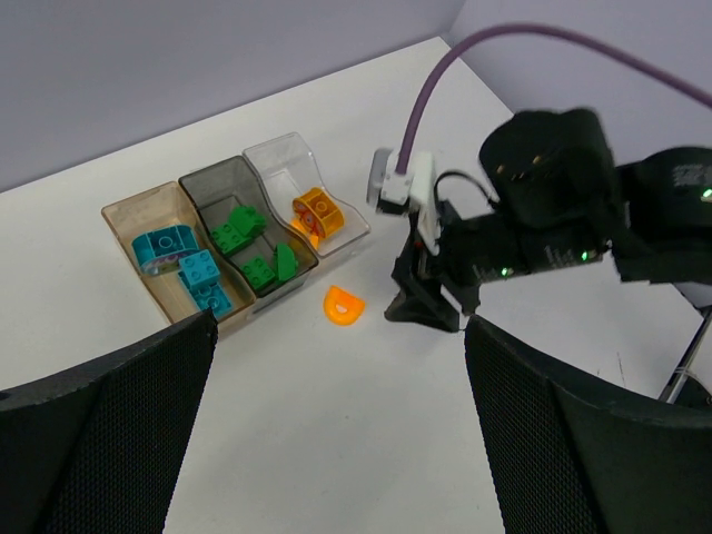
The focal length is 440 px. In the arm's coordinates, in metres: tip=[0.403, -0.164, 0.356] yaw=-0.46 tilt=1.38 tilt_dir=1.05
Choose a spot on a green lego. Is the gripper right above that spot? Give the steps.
Green lego: at (285, 261)
Going straight down, the gripper lands at: (249, 439)
Gap right in the image: about 0.015 m
Gap up in the image: about 0.186 m
Image right, in the arm's axes = (cos(yaw), sin(yaw)) = (cos(-0.46), sin(-0.46)) = (0.896, -0.444)
Image up, in the arm's axes = (-sin(yaw), cos(yaw)) = (0.444, 0.896)
Move = gap right * image right + gap up * image up = 0.015 * (0.896, -0.444) + 0.186 * (0.444, 0.896) = (0.096, 0.160) m
Goal = tip + move = (0.403, -0.164) + (0.096, 0.160) = (0.499, -0.004) m
Distance to move = sqrt(0.096^2 + 0.160^2) = 0.187 m
Lined up (within 0.02 m)? 0.187 >= 0.02, so no
